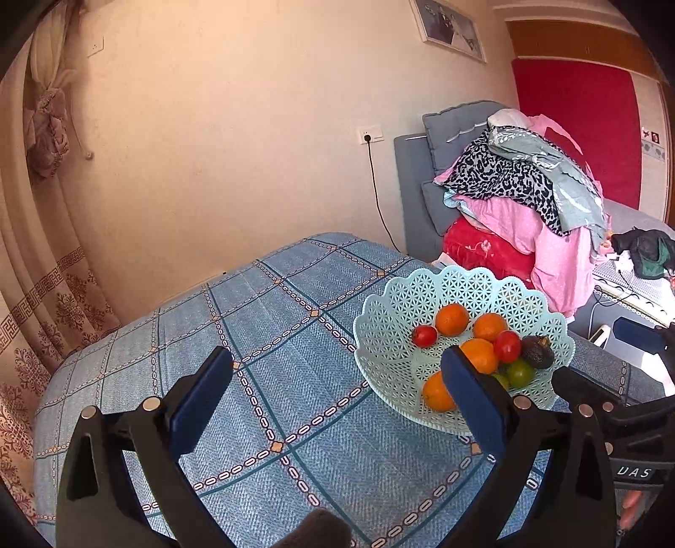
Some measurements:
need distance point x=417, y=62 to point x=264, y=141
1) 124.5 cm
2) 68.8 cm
1) 124.5 cm
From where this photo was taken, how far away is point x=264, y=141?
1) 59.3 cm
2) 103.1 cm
2) 103.1 cm
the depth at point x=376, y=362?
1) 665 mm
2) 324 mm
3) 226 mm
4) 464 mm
3) 226 mm
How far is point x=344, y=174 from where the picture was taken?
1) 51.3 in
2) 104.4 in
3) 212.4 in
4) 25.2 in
1) 51.3 in
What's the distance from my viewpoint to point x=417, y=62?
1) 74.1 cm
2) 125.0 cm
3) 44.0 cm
2) 125.0 cm
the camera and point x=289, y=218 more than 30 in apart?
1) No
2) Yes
2) Yes
